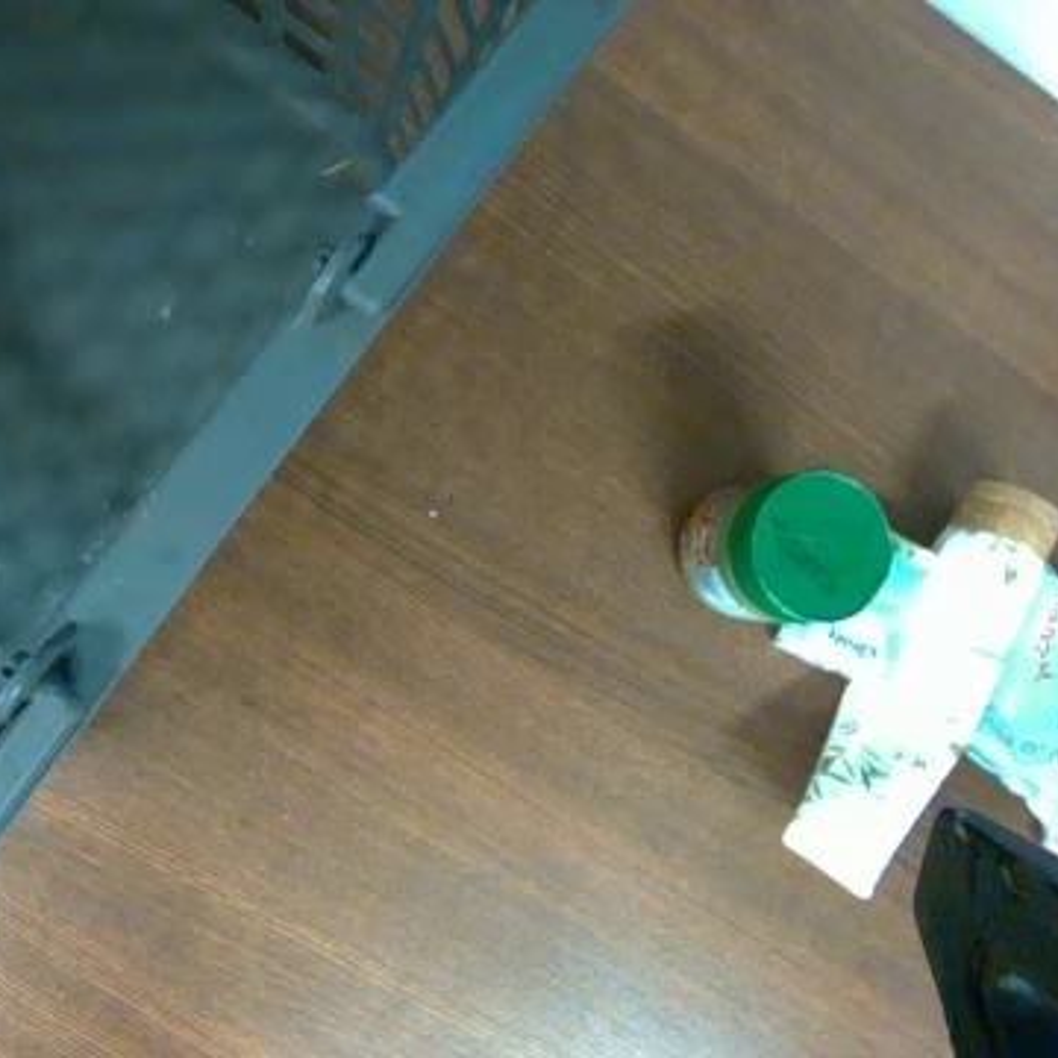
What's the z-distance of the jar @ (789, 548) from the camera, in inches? 16.0 in
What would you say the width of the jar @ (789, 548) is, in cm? 6.0 cm
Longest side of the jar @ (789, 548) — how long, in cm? 9.5 cm
